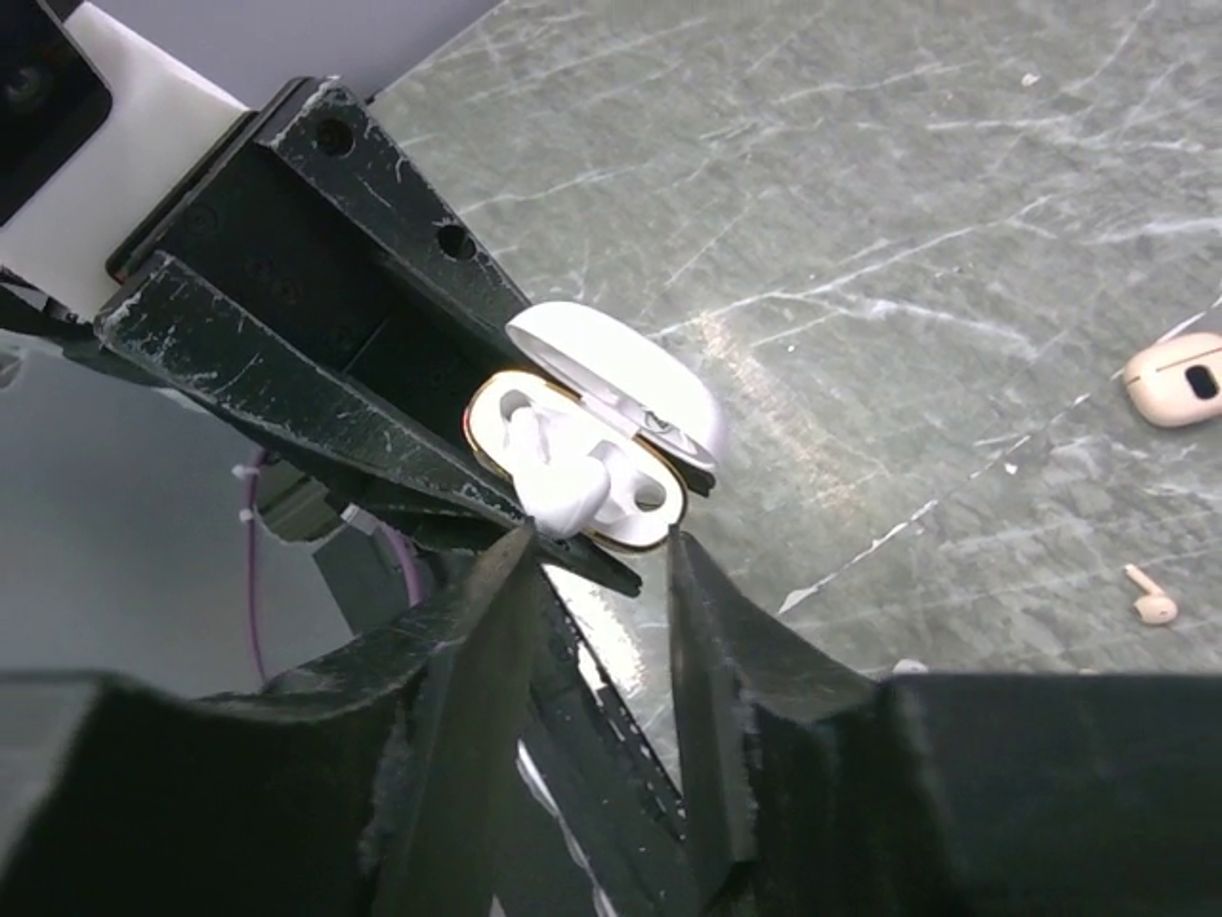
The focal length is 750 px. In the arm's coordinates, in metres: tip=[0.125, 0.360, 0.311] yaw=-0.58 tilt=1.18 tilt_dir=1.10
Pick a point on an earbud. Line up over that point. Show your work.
Earbud: at (562, 491)
Spot straight below the gripper: (616, 558)
Error right in the picture: about -0.007 m
Error up in the picture: about 0.011 m
Picture right, in the arm's axes = (cos(yaw), sin(yaw)) = (cos(-0.58), sin(-0.58)) = (0.836, -0.548)
Picture up, in the arm's axes = (-sin(yaw), cos(yaw)) = (0.548, 0.836)
Move = error right * picture right + error up * picture up = -0.007 * (0.836, -0.548) + 0.011 * (0.548, 0.836) = (0.000, 0.013) m
Goal = tip + move = (0.125, 0.360) + (0.000, 0.013) = (0.125, 0.373) m
Distance to move = sqrt(0.000^2 + 0.013^2) = 0.013 m
Lined up to begin with (within 0.02 m)? 0.013 < 0.02, so yes
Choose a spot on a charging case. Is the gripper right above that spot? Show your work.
Charging case: at (617, 400)
Spot straight below the gripper: (616, 558)
Error right in the picture: about 0.002 m
Error up in the picture: about 0.033 m
Picture right, in the arm's axes = (cos(yaw), sin(yaw)) = (cos(-0.58), sin(-0.58)) = (0.836, -0.548)
Picture up, in the arm's axes = (-sin(yaw), cos(yaw)) = (0.548, 0.836)
Move = error right * picture right + error up * picture up = 0.002 * (0.836, -0.548) + 0.033 * (0.548, 0.836) = (0.020, 0.026) m
Goal = tip + move = (0.125, 0.360) + (0.020, 0.026) = (0.145, 0.386) m
Distance to move = sqrt(0.020^2 + 0.026^2) = 0.033 m
Lined up (within 0.02 m)? 0.033 >= 0.02, so no
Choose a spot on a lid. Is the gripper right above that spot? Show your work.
Lid: at (592, 352)
Spot straight below the gripper: (616, 558)
Error right in the picture: about 0.000 m
Error up in the picture: about 0.038 m
Picture right, in the arm's axes = (cos(yaw), sin(yaw)) = (cos(-0.58), sin(-0.58)) = (0.836, -0.548)
Picture up, in the arm's axes = (-sin(yaw), cos(yaw)) = (0.548, 0.836)
Move = error right * picture right + error up * picture up = 0.000 * (0.836, -0.548) + 0.038 * (0.548, 0.836) = (0.021, 0.032) m
Goal = tip + move = (0.125, 0.360) + (0.021, 0.032) = (0.146, 0.392) m
Distance to move = sqrt(0.021^2 + 0.032^2) = 0.038 m
Lined up (within 0.02 m)? 0.038 >= 0.02, so no
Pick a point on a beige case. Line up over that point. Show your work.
Beige case: at (1173, 381)
Spot straight below the gripper: (616, 558)
Error right in the picture: about 0.226 m
Error up in the picture: about 0.126 m
Picture right, in the arm's axes = (cos(yaw), sin(yaw)) = (cos(-0.58), sin(-0.58)) = (0.836, -0.548)
Picture up, in the arm's axes = (-sin(yaw), cos(yaw)) = (0.548, 0.836)
Move = error right * picture right + error up * picture up = 0.226 * (0.836, -0.548) + 0.126 * (0.548, 0.836) = (0.258, -0.019) m
Goal = tip + move = (0.125, 0.360) + (0.258, -0.019) = (0.383, 0.341) m
Distance to move = sqrt(0.258^2 + (-0.019)^2) = 0.259 m
Lined up to begin with (within 0.02 m)? 0.259 >= 0.02, so no
